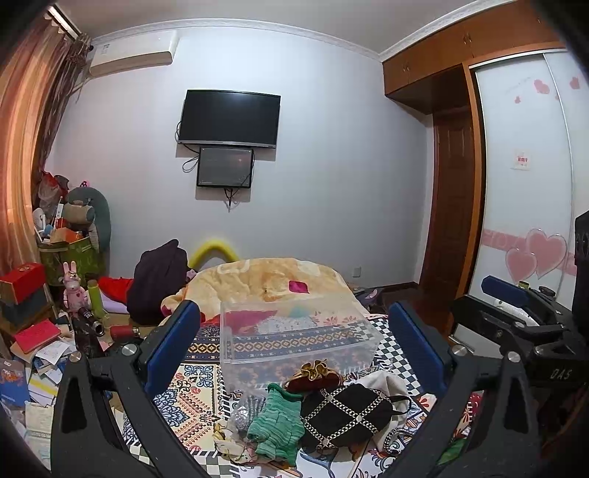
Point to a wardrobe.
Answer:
(522, 183)

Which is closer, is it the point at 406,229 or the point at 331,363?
the point at 331,363

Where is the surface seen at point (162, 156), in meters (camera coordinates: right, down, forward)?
(-0.991, -0.610, 1.411)

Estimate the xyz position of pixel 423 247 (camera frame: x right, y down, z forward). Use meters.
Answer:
(1.464, 0.119, 2.286)

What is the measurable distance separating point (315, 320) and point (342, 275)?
165.7cm

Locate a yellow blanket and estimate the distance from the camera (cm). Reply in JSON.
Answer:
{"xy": [265, 279], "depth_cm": 94.9}

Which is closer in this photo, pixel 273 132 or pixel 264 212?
pixel 273 132

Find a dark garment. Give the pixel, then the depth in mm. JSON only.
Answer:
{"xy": [158, 279], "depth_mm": 819}

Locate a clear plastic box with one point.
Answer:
(294, 339)

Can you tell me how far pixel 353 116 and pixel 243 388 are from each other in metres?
2.09

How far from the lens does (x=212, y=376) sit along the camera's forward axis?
0.30m

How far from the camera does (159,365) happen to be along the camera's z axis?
6.4cm

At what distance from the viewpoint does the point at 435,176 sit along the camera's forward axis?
2077 millimetres

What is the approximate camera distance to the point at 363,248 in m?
2.07

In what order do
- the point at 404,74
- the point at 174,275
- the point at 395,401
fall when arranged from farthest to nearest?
the point at 404,74 > the point at 174,275 > the point at 395,401

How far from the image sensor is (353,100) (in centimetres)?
175.4

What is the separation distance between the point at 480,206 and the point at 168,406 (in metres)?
1.65

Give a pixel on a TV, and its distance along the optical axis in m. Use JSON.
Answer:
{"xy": [228, 120], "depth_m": 1.441}

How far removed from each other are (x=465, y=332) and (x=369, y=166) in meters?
1.60

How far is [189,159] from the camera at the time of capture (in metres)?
1.48

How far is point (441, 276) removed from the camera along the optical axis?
1.99 m

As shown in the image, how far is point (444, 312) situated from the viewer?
5.890 feet
